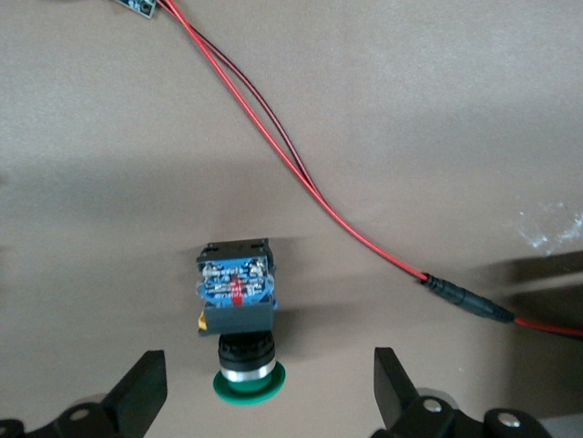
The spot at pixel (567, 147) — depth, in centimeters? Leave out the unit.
18.5
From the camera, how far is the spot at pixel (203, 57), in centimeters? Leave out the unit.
16.4
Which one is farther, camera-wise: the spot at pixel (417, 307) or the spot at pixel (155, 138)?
spot at pixel (417, 307)
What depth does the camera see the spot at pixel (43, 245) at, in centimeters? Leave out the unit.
18.3
